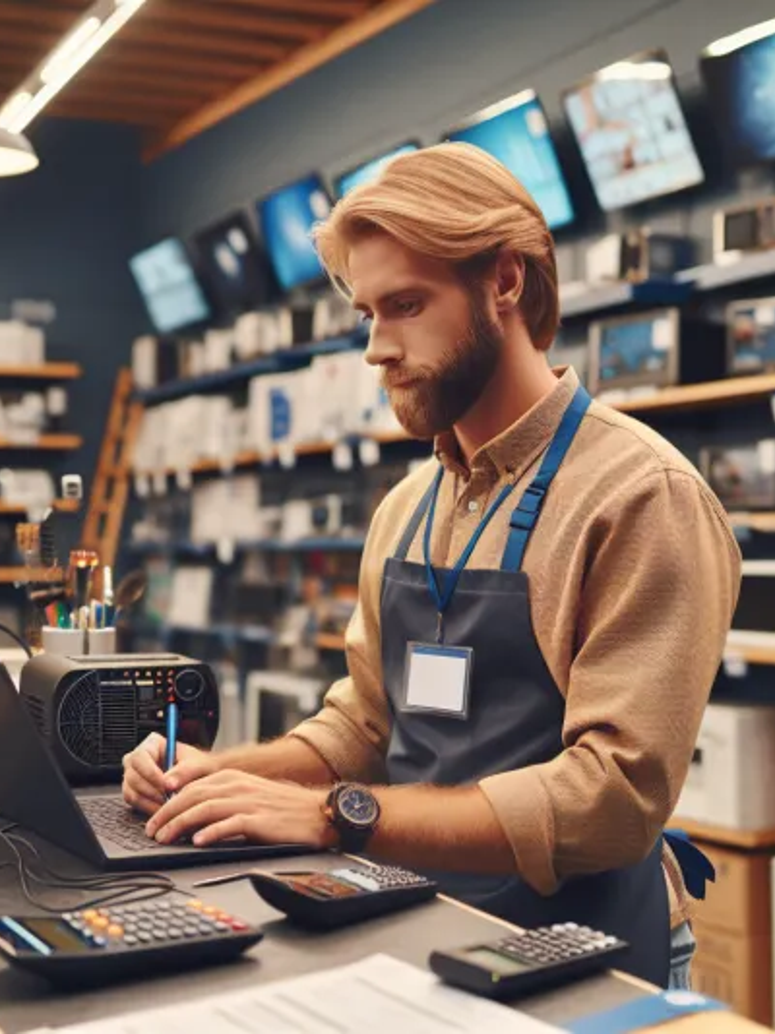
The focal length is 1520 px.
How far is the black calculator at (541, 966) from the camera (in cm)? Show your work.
Edge pixels: (443, 983), (626, 942)
True size ≈ 14.6 cm
Apparent size = √((626 − 443)² + (983 − 942)²) = 188 px
Distance = focal length × true size / apparent size = 1520 × 14.6 / 188 = 118.0 cm
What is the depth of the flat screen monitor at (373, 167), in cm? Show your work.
Edge pixels: (333, 192), (415, 138)
True size ≈ 44.2 cm
Apparent size = √((415 − 333)² + (192 − 138)²) = 98 px
Distance = focal length × true size / apparent size = 1520 × 44.2 / 98 = 685.6 cm
